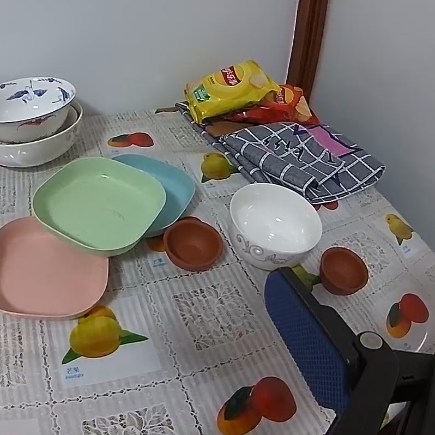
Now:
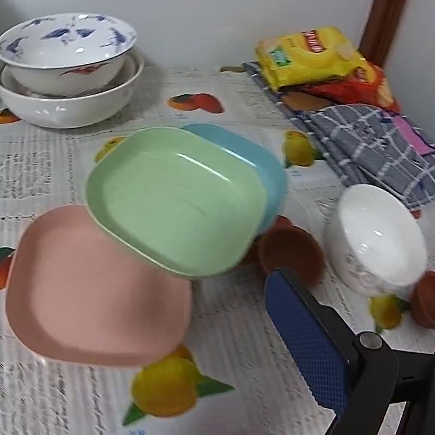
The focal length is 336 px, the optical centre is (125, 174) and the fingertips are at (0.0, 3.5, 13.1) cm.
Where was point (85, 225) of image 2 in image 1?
[36, 229]
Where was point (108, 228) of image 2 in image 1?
[52, 228]
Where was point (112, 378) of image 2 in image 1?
[55, 330]
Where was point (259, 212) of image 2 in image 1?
[159, 209]
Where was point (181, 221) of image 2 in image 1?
[103, 221]
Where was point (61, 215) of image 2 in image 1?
[20, 224]
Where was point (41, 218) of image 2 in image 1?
[5, 226]
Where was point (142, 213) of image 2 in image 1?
[75, 218]
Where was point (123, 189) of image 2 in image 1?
[63, 203]
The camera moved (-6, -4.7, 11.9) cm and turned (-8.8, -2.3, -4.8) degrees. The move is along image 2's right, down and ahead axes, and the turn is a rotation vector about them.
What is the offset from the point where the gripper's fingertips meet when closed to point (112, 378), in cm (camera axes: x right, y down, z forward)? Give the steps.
In image 1: (55, 330)
Lens distortion: too large to triangulate
Depth ≈ 21.9 cm
Right of the camera ≈ -1.0 cm
Down from the camera ≈ 15.3 cm
From the fingertips = (right, down, depth) - fingertips = (-1.0, 15.3, 21.9) - (0.0, 3.5, 13.1) = (-1.0, 11.8, 8.8) cm
Between the fingers? no
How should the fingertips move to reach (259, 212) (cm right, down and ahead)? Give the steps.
In image 1: (159, 209)
Lens distortion: too large to triangulate
Depth ≈ 26.5 cm
Right of the camera ≈ 11.3 cm
Down from the camera ≈ 3.2 cm
From the fingertips = (right, down, depth) - fingertips = (11.3, 3.2, 26.5) - (0.0, 3.5, 13.1) = (11.3, -0.3, 13.4) cm
Between the fingers? no
